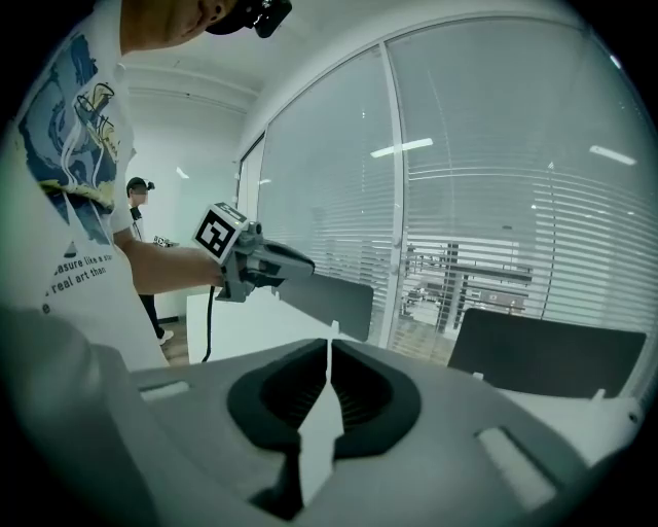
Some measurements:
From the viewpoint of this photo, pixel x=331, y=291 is 69.8cm away.
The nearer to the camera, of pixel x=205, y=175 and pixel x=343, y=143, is pixel x=343, y=143.
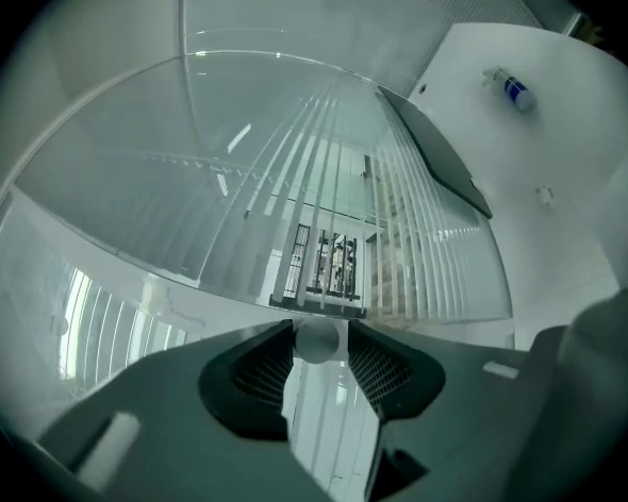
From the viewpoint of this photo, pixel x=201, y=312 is 9.8cm away.
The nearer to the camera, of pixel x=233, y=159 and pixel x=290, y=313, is pixel x=290, y=313.
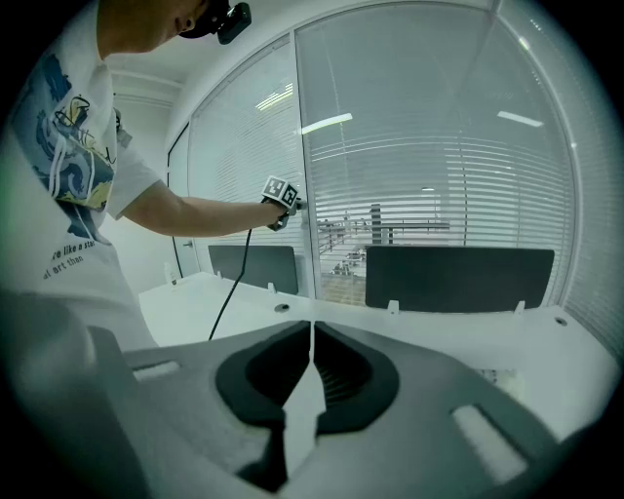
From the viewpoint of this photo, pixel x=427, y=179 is 39.4cm away.
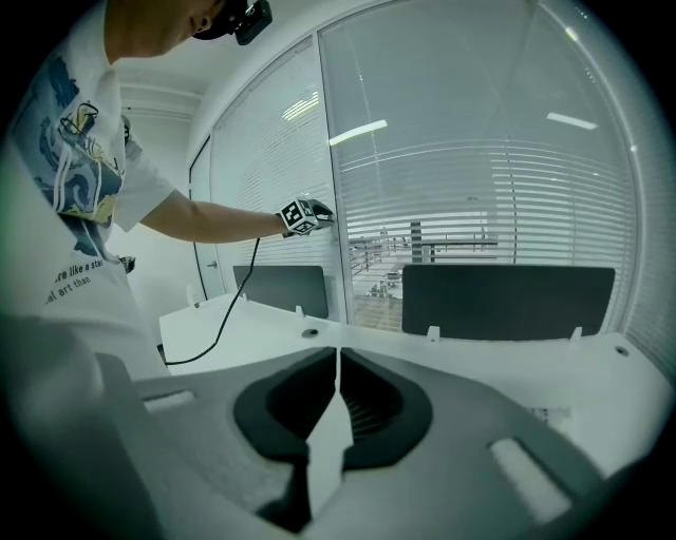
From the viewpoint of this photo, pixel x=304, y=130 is 57.9cm away.
